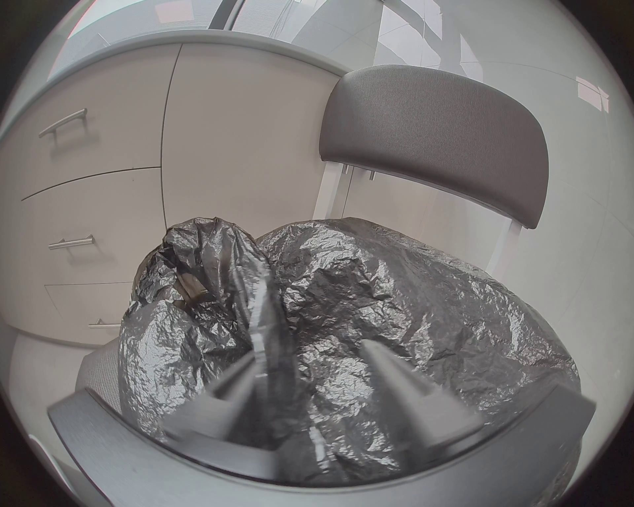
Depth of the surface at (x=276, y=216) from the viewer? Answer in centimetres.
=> Depth: 33.1 cm.
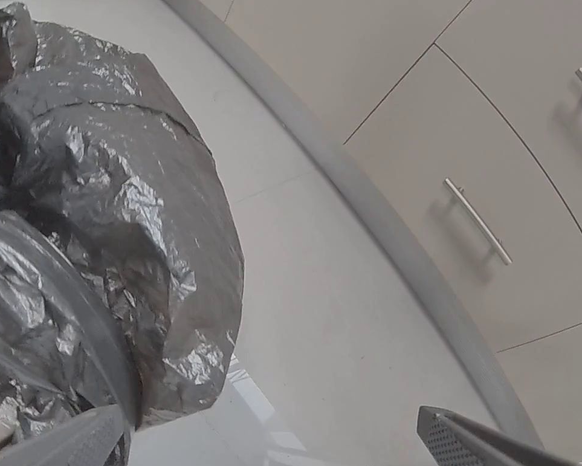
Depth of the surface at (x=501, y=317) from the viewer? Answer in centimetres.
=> Depth: 45.2 cm.
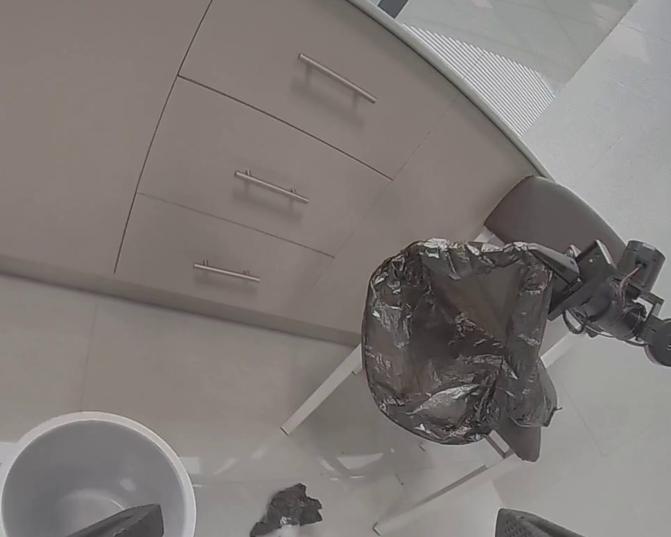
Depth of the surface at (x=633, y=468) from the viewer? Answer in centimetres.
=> Depth: 74.7 cm.
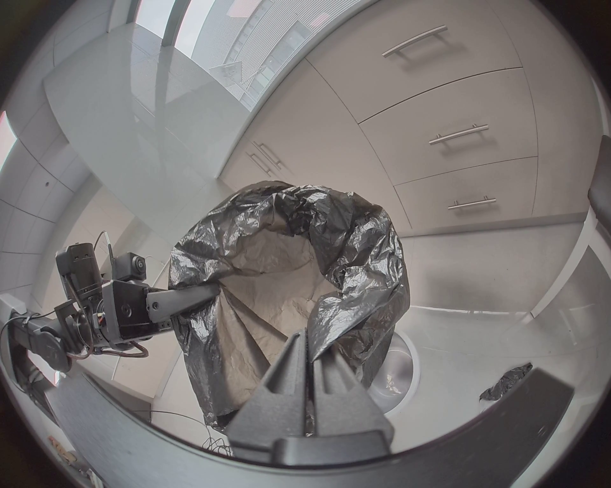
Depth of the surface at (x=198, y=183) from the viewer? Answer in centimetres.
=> Depth: 75.3 cm.
